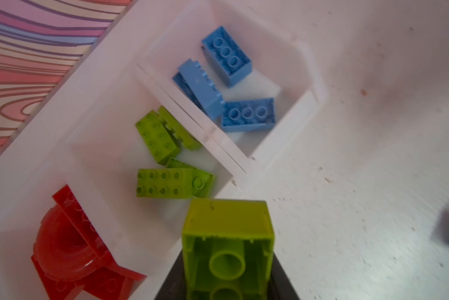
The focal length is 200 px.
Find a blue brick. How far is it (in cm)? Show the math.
Pixel: (227, 58)
Opposite edges: (209, 35), (243, 78)
Apparent span = √((243 − 209)² + (78 − 35)²) = 55 px
Actual span ≈ 6.9 cm
Distance from the camera = focal length × actual span / apparent span = 200 × 6.9 / 55 = 25.1 cm
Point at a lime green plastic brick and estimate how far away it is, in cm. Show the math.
Pixel: (161, 143)
Opposite edges: (143, 117), (169, 157)
Apparent span = √((169 − 143)² + (157 − 117)²) = 48 px
Actual span ≈ 6.4 cm
Distance from the camera = focal length × actual span / apparent span = 200 × 6.4 / 48 = 26.7 cm
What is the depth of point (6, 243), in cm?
21.9
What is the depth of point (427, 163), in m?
0.21
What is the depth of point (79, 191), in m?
0.20
